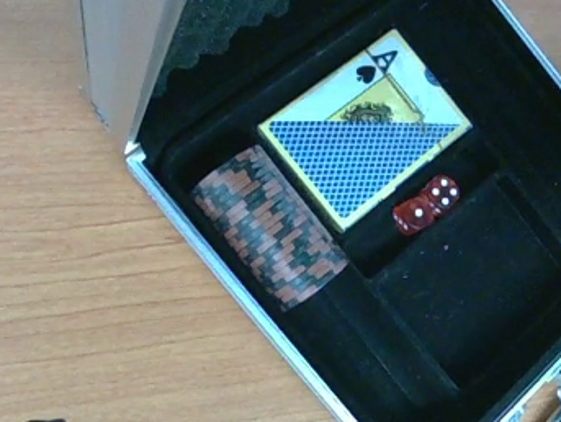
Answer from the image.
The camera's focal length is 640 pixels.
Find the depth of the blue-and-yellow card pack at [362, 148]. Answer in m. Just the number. 0.313
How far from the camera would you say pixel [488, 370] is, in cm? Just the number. 30.6
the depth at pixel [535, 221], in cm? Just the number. 32.6
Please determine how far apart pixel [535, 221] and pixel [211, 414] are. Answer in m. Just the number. 0.191
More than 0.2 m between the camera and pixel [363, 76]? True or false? true
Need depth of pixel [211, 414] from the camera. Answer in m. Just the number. 0.305
